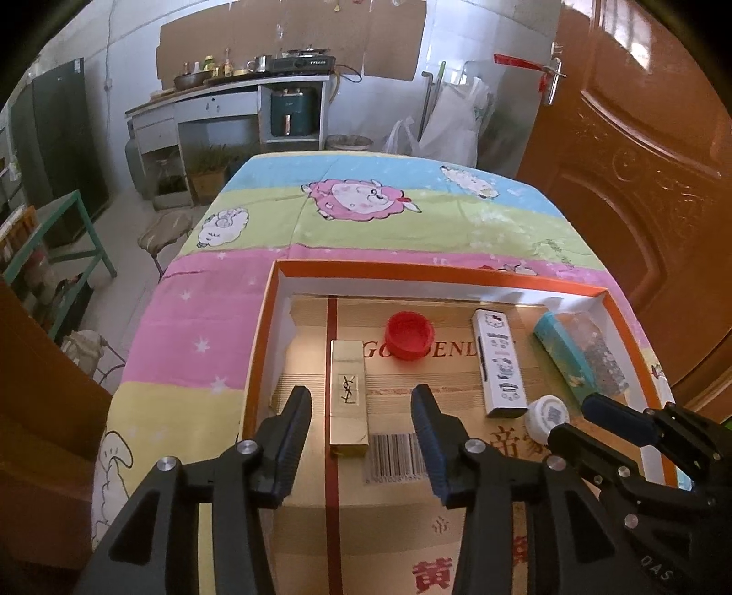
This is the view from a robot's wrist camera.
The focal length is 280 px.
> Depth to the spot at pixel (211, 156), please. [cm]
approx. 136.4 cm
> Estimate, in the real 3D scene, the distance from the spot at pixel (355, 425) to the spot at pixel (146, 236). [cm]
approx. 116.1 cm
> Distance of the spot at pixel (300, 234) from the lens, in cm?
approx. 24.5 cm
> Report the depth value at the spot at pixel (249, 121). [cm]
approx. 126.0 cm
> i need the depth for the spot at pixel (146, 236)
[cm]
approx. 82.1 cm
